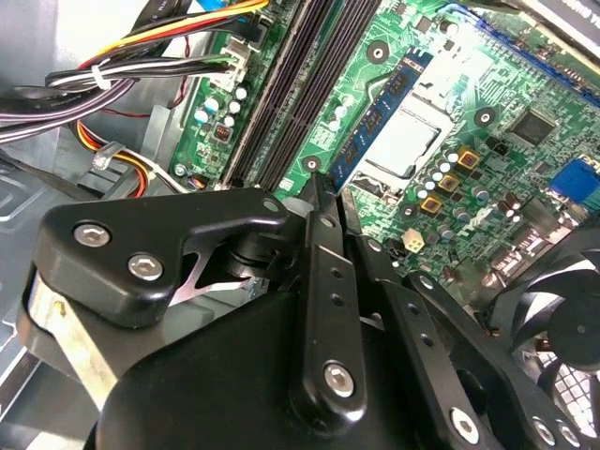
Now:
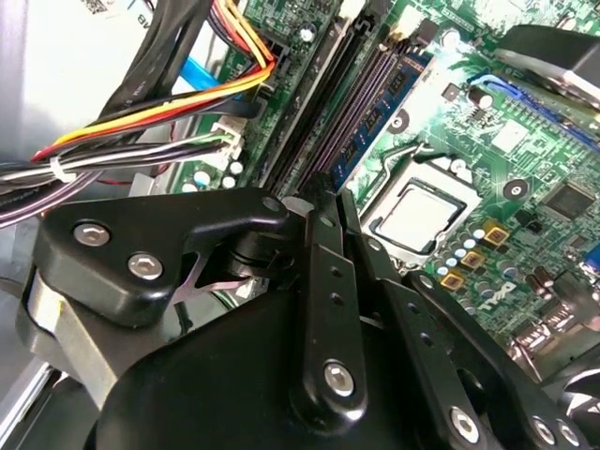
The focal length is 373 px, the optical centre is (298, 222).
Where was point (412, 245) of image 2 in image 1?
[394, 169]
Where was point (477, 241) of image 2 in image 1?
[452, 166]
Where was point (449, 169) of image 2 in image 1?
[425, 96]
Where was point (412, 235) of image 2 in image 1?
[394, 161]
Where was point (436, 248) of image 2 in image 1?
[416, 173]
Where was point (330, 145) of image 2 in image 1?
[321, 74]
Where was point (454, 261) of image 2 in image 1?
[432, 184]
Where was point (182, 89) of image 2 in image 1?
[196, 10]
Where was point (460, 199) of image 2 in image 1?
[436, 125]
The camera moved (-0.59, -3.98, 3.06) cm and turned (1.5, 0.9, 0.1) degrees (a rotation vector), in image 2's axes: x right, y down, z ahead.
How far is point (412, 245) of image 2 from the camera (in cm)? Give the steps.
In image 1: (394, 169)
Lens distortion: small
With the camera's turn undone = (394, 169) rotated by (-1.5, -0.9, -0.1) degrees = (387, 179)
Shift in y = 179 - 245 = -66 px
Pixels from centre = 179 - 222 = -43 px
Depth = (focal length · move down - pixels from centre · move ahead) / shift = (373 · (-3.98) - (-43) · 3.06) / (-66) = (-1484.54 - (-131.58)) / (-66) = -1352.96 / (-66) = 20.5 cm
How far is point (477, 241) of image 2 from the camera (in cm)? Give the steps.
In image 1: (452, 166)
Lens distortion: small
With the camera's turn undone = (452, 166) rotated by (-1.5, -0.9, -0.1) degrees = (445, 176)
Shift in y = 176 - 241 = -65 px
Pixels from centre = 176 - 222 = -46 px
Depth = (focal length · move down - pixels from centre · move ahead) / shift = (373 · (-3.98) - (-46) · 3.06) / (-65) = (-1484.54 - (-140.76)) / (-65) = -1343.78 / (-65) = 20.7 cm
